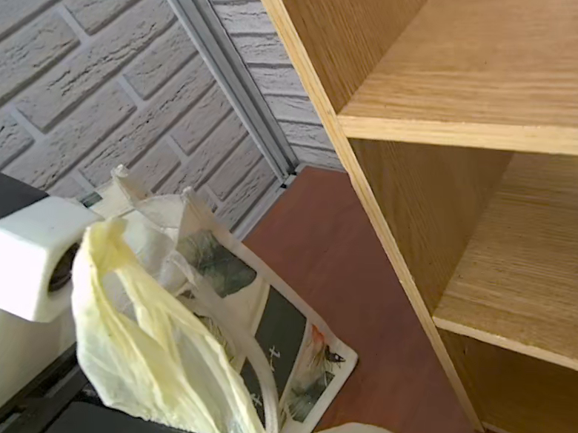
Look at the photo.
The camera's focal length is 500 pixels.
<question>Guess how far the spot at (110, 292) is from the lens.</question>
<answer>Somewhere near 171mm.</answer>
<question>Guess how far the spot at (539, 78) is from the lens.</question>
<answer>Somewhere near 176mm.</answer>
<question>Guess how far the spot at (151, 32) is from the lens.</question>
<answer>Somewhere near 731mm.</answer>
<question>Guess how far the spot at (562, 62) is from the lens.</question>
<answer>Somewhere near 175mm.</answer>
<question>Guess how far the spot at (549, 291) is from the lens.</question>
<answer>Somewhere near 279mm.</answer>
